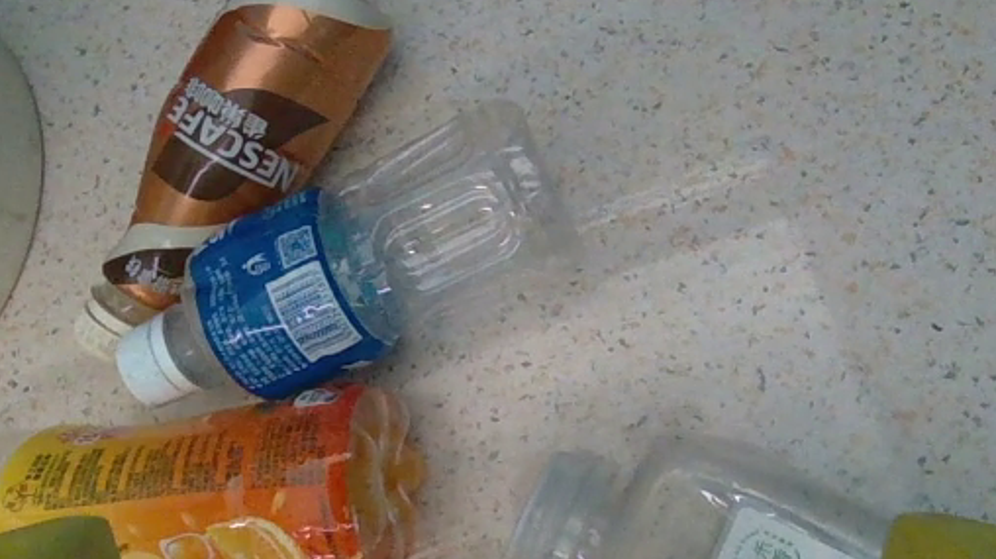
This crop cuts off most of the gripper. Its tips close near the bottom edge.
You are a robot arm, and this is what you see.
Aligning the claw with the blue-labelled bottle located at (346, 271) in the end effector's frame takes 4.4 cm to the left and 3.2 cm down.
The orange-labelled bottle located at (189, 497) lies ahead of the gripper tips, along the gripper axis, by 10.5 cm.
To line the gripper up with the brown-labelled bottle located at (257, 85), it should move 7.9 cm to the left and 1.3 cm up.
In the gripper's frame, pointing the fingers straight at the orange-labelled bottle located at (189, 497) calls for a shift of 9.0 cm to the left and 8.9 cm down.
